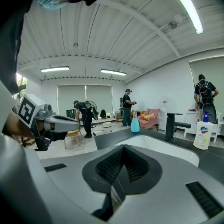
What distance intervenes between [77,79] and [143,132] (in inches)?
179.17

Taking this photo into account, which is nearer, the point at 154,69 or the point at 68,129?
the point at 68,129

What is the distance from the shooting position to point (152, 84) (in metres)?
2.610

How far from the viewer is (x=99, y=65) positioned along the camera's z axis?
2.701 meters

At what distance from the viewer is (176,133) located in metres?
1.505

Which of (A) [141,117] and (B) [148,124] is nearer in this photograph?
(B) [148,124]

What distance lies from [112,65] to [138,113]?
2.754 meters

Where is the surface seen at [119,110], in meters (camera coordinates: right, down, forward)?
(0.517, -0.079, 4.746)

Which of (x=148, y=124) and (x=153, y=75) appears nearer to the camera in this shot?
(x=148, y=124)

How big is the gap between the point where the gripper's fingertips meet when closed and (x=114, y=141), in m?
0.402

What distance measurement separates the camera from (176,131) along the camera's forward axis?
165.1 cm

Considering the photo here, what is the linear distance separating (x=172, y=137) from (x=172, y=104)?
2.484m

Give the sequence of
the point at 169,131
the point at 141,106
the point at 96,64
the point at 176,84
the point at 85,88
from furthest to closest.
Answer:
the point at 85,88 > the point at 141,106 > the point at 96,64 > the point at 176,84 > the point at 169,131

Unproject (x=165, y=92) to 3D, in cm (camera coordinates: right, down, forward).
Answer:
(216.3, -79.8, 207.7)

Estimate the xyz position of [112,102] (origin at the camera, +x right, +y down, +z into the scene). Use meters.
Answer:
(0.038, -0.680, 4.557)

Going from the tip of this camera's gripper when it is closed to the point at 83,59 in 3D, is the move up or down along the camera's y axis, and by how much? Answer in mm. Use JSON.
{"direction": "up", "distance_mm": 1911}

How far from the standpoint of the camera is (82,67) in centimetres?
272.8

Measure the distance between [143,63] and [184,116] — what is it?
277.6 centimetres

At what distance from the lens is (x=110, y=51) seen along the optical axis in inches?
71.17

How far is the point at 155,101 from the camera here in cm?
259.7

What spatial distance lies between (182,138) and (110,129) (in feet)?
9.077

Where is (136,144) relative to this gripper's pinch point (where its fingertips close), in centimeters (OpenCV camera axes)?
(16.0, 18.9, 32.8)

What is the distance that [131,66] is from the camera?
2.634 m

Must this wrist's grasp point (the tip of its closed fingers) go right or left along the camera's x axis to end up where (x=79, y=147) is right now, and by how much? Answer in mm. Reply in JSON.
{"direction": "left", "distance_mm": 943}

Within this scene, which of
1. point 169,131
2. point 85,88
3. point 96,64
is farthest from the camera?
point 85,88

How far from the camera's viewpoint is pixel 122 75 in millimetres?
3744

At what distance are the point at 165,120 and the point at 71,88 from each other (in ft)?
16.768
